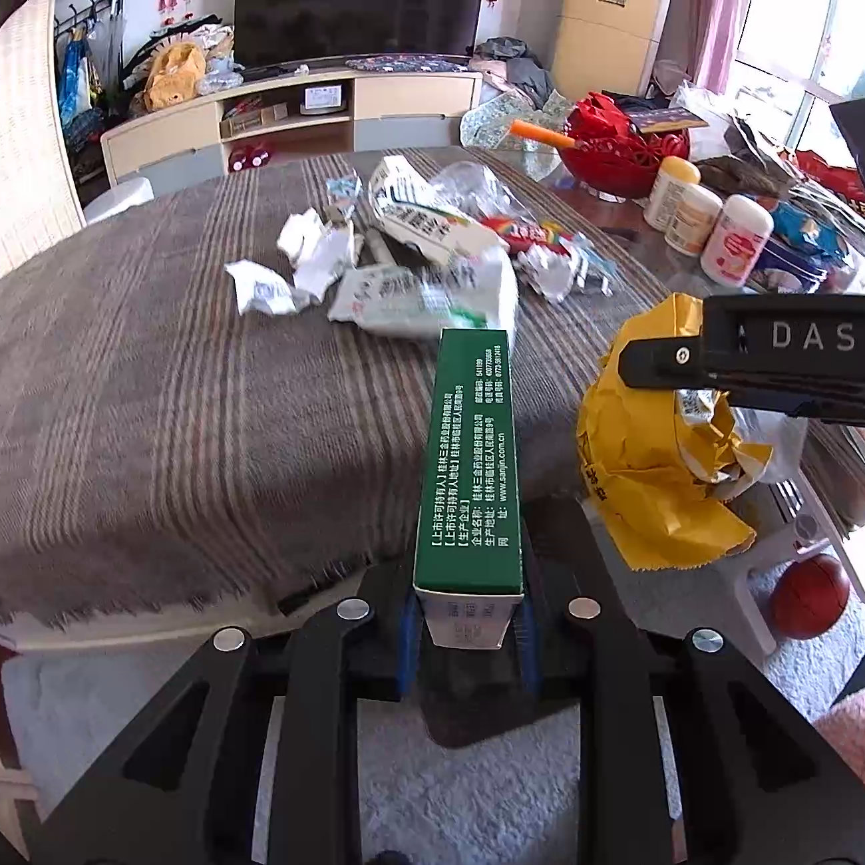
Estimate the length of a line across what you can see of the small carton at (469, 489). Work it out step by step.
True size: about 2.4 cm
Edge pixels: (422, 489), (517, 489)
Size in the image = 517 - 422 = 95 px
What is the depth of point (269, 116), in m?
1.09
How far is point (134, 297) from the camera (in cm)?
26.2
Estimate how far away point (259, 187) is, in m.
0.41
